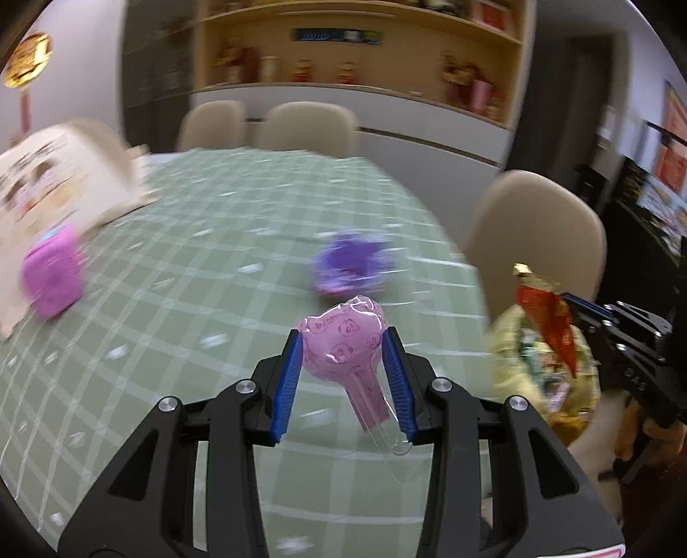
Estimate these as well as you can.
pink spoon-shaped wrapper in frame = true
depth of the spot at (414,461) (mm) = 146
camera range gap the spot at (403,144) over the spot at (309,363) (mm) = 957
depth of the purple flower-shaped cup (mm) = 250
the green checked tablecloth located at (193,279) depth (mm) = 254
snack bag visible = true
